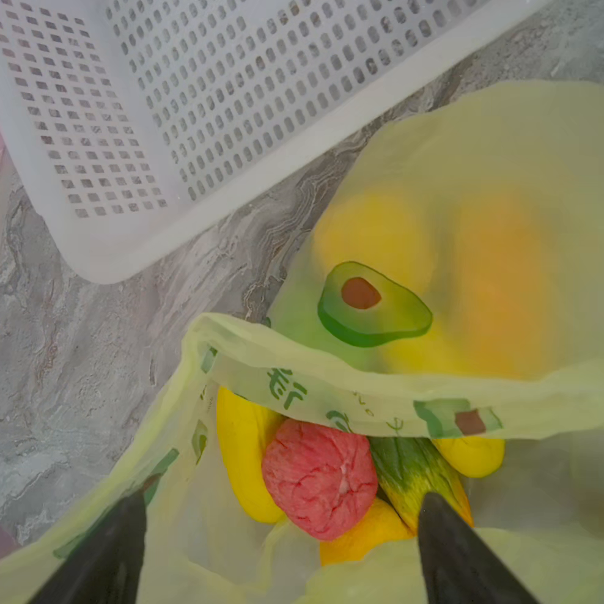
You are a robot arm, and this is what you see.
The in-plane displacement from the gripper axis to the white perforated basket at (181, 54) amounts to 7.3 cm to the left and 9.1 cm up.
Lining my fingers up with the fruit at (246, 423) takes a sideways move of 2.1 cm to the left.
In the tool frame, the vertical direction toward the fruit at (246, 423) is down.
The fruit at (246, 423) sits 28.7 cm from the camera.
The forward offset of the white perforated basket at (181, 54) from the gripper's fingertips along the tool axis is 30.3 cm.
